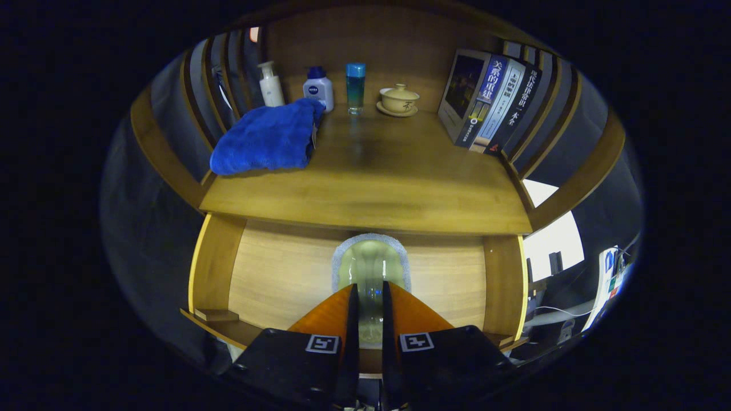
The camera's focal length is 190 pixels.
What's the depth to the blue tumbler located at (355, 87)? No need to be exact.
approximately 288 millimeters
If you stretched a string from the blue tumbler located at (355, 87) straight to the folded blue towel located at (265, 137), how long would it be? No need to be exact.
approximately 213 millimeters
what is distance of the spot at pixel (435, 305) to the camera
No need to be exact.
approximately 271 millimeters
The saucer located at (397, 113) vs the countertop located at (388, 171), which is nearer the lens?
the countertop
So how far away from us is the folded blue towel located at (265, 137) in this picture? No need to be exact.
approximately 216 millimeters
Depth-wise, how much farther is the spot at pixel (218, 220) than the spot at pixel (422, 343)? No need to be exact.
approximately 190 millimeters
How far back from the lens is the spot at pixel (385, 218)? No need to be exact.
approximately 227 millimeters
